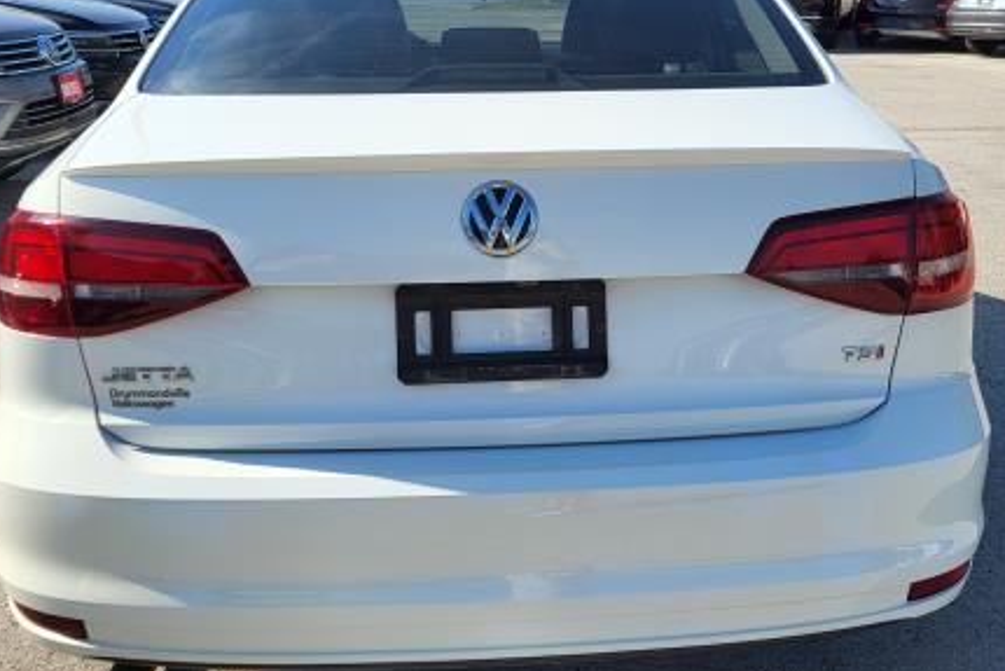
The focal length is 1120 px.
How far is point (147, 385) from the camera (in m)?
1.74
